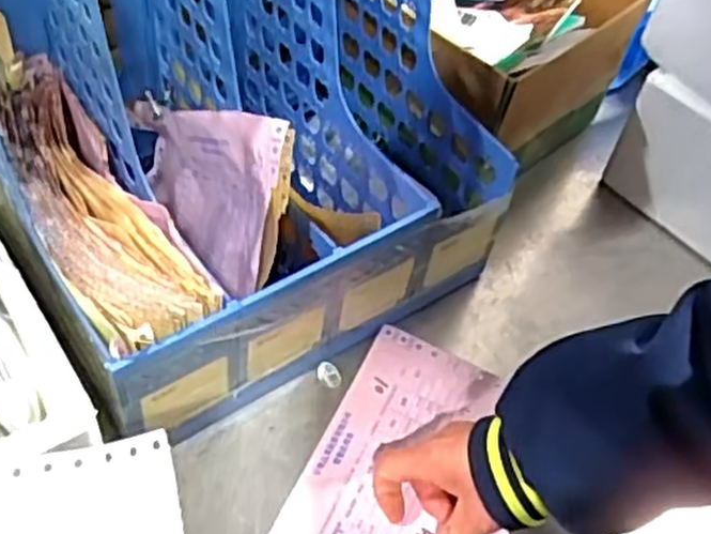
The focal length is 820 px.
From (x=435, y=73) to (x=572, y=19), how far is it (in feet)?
0.475

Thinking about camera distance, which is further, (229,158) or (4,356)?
(229,158)

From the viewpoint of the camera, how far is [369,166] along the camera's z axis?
1.956 ft

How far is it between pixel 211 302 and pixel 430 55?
27.7 cm

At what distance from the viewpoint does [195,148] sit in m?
0.592

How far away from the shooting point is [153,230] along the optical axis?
495mm

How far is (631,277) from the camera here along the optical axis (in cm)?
70.7

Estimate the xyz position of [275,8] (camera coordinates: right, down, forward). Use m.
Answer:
(-0.060, -0.192, 0.606)

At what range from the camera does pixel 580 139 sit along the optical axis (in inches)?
31.57

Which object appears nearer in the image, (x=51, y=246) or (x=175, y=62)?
(x=51, y=246)

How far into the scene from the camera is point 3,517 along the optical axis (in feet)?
1.074

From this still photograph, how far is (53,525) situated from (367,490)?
26.8 centimetres

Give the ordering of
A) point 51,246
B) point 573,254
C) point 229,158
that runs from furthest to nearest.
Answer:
1. point 573,254
2. point 229,158
3. point 51,246

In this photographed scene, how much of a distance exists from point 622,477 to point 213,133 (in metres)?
0.337

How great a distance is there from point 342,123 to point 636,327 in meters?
0.251

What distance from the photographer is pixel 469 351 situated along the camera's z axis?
2.108 ft

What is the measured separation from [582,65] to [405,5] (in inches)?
6.80

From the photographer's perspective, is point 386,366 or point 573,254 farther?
point 573,254

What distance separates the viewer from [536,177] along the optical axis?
0.782 meters

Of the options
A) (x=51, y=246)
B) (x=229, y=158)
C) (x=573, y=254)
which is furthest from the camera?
(x=573, y=254)

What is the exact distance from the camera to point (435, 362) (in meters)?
0.628

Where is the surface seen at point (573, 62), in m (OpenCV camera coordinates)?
(0.175, -0.166, 0.683)

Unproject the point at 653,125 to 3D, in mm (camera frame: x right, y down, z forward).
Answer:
(243, -116, 696)
